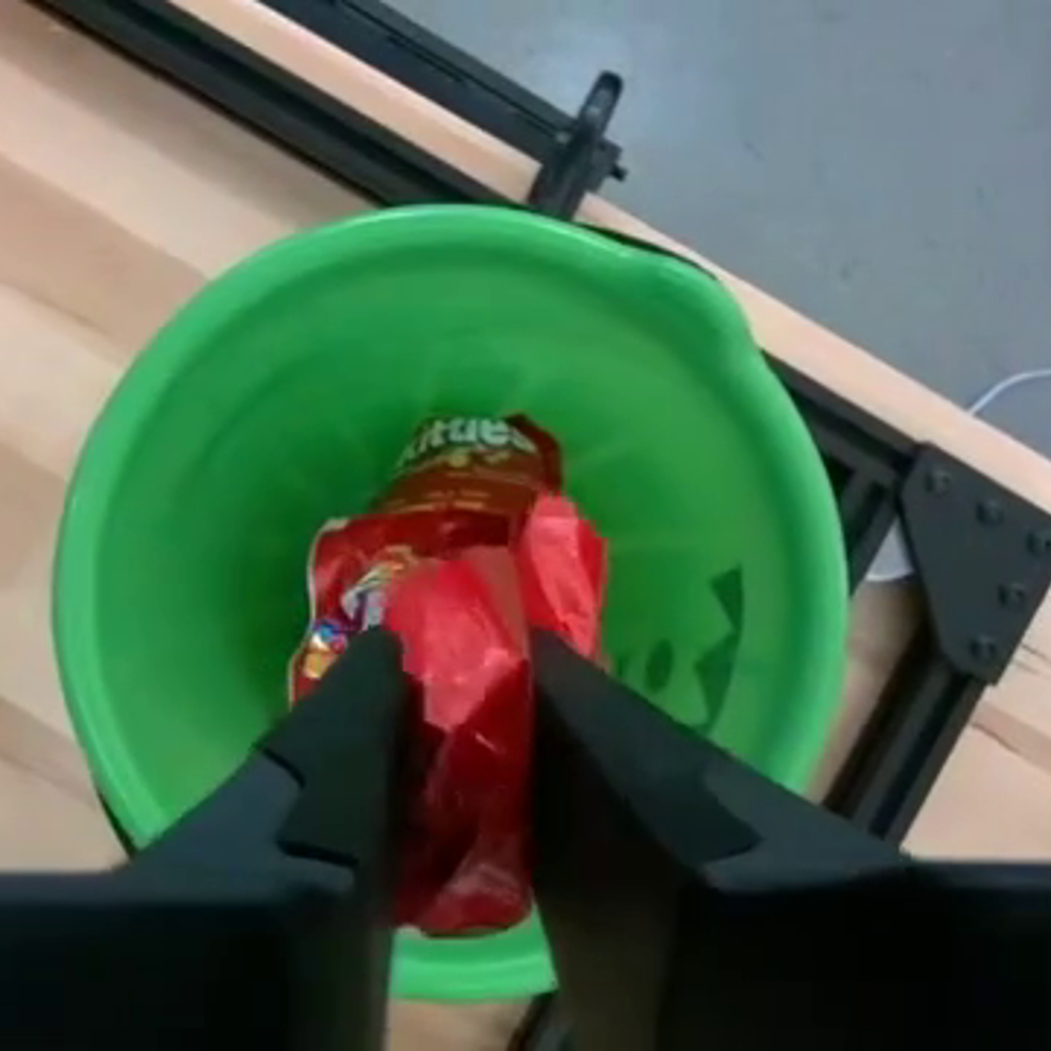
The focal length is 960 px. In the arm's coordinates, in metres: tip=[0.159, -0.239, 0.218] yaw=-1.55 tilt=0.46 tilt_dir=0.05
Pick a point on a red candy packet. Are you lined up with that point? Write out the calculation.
Red candy packet: at (465, 687)
Going straight down, the gripper lands at: (478, 679)
Gap right in the picture ≈ -0.003 m
Gap up in the picture ≈ 0.000 m
Picture right, in the arm's axes = (cos(yaw), sin(yaw)) = (cos(-1.55), sin(-1.55)) = (0.021, -1.000)
Picture up, in the arm's axes = (-sin(yaw), cos(yaw)) = (1.000, 0.021)
Move = gap right × picture right + gap up × picture up = -0.003 × (0.021, -1.000) + 0.000 × (1.000, 0.021) = (0.000, 0.003) m
New position = tip + move = (0.159, -0.239) + (0.000, 0.003) = (0.159, -0.236) m
Distance to move = √(0.000² + 0.003²) = 0.003 m
Lined up (within 0.02 m)? 0.003 < 0.02, so yes
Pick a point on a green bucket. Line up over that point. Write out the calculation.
Green bucket: at (162, 439)
Going straight down, the gripper lands at: (478, 679)
Gap right in the picture ≈ -0.062 m
Gap up in the picture ≈ 0.046 m
Picture right, in the arm's axes = (cos(yaw), sin(yaw)) = (cos(-1.55), sin(-1.55)) = (0.021, -1.000)
Picture up, in the arm's axes = (-sin(yaw), cos(yaw)) = (1.000, 0.021)
Move = gap right × picture right + gap up × picture up = -0.062 × (0.021, -1.000) + 0.046 × (1.000, 0.021) = (0.045, 0.063) m
New position = tip + move = (0.159, -0.239) + (0.045, 0.063) = (0.204, -0.176) m
Distance to move = √(0.045² + 0.063²) = 0.077 m
Lined up before moving (within 0.02 m)? 0.077 ≥ 0.02, so no
